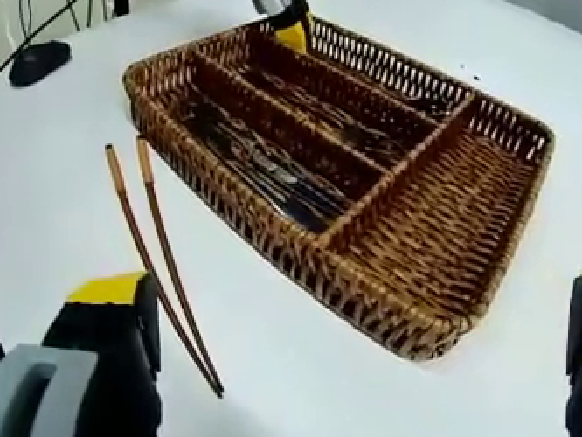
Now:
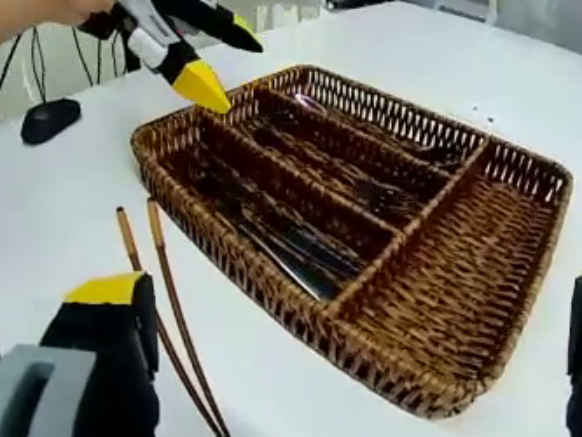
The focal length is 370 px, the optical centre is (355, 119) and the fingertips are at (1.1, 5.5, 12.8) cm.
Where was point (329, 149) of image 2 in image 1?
[318, 93]
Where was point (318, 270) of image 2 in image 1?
[306, 208]
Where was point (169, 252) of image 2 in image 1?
[158, 188]
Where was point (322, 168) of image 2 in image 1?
[311, 111]
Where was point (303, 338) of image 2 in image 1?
[290, 274]
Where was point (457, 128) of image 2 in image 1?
[444, 80]
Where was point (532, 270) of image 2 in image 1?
[512, 220]
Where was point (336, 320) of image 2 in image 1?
[326, 251]
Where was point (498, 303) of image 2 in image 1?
[480, 250]
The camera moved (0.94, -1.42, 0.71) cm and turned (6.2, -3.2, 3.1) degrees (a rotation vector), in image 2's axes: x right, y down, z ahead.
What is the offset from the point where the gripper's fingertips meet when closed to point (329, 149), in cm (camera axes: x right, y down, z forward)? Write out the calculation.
In image 1: (318, 93)
Lens distortion: small
Corrected for the turn = (318, 93) rotated by (-6.2, 3.2, -3.1) degrees = (339, 135)
Parallax in y = 135 - 149 = -14 px
Pixels from centre = 135 - 119 = 16 px
Depth = (focal length · move down - pixels from centre · move ahead) / parallax = (370 · (-1.42) - 16 · 0.71) / (-14) = (-525.4 - 11.36) / (-14) = -536.76 / (-14) = 38.3 cm
Right of the camera = (x - centre x) · depth / focal length = (329 - 355) · 38.3 / 370 = -2.7 cm
Down from the camera = (y - centre y) · depth / focal length = (149 - 119) · 38.3 / 370 = 3.1 cm
From the fingertips = (right, down, depth) - fingertips = (-2.7, 3.1, 38.3) - (1.1, 5.5, 12.8) = (-3.8, -2.4, 25.5) cm
Between the fingers? no
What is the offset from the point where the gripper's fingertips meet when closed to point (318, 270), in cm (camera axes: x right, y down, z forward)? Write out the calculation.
In image 1: (306, 208)
Lens distortion: too large to triangulate
Estimated depth ≈ 25.2 cm
Right of the camera ≈ -2.7 cm
Down from the camera ≈ 11.0 cm
From the fingertips = (right, down, depth) - fingertips = (-2.7, 11.0, 25.2) - (1.1, 5.5, 12.8) = (-3.8, 5.5, 12.4) cm
Between the fingers? no
